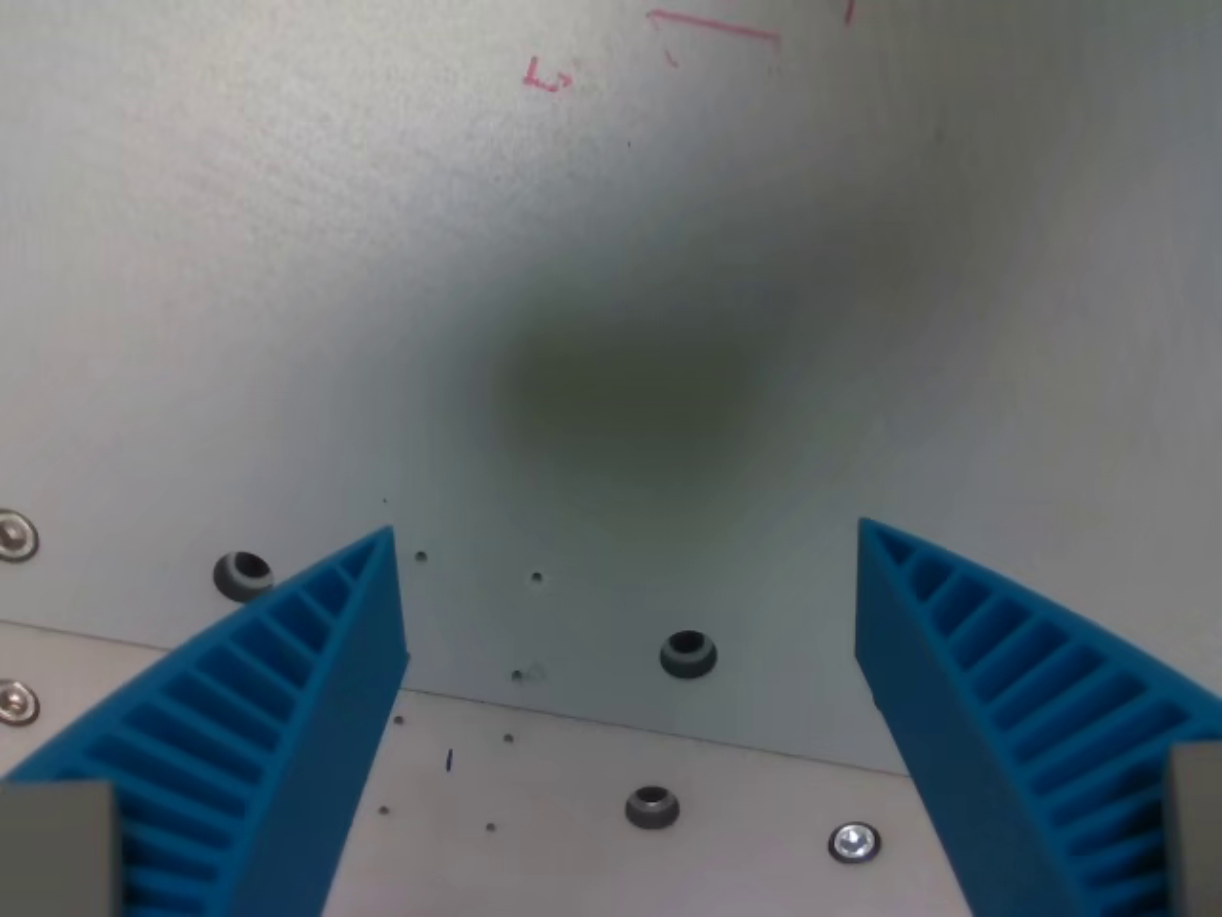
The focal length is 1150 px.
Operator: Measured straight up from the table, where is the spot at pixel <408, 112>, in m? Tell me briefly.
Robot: It's 0.000 m up.
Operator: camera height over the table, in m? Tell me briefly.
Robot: The camera is at 0.316 m.
